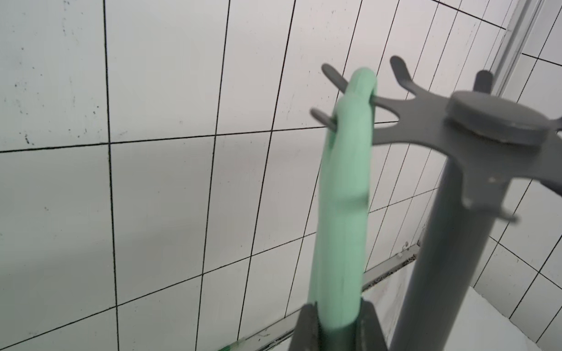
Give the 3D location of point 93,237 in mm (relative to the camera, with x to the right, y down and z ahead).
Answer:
(-152, 46, 300)

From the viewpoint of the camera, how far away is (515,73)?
46.2 cm

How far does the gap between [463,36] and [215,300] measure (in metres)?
0.480

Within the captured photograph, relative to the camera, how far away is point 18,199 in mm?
257

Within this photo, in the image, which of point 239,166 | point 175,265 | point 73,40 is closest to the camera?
point 73,40

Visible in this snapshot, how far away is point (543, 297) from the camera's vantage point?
49.2 cm

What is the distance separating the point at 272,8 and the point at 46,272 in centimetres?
27.3

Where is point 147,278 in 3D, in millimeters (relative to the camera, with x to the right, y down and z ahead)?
(-129, 95, 353)

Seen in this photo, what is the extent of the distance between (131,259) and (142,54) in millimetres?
185

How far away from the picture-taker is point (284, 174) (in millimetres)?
373

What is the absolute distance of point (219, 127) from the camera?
0.299 metres

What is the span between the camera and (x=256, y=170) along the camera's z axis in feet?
1.146

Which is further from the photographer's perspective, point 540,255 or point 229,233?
point 540,255

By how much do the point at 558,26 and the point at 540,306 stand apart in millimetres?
454

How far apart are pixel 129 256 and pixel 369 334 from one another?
0.297 meters

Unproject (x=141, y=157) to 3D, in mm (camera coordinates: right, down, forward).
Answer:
(-111, -16, 281)

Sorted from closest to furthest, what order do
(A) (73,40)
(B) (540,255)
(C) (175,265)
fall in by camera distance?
(A) (73,40) < (C) (175,265) < (B) (540,255)

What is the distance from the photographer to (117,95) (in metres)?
0.246

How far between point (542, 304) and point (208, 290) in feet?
1.829

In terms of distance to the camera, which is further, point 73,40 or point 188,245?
point 188,245

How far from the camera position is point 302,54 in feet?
0.977

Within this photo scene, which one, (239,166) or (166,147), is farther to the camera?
(239,166)

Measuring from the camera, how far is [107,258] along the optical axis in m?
0.317
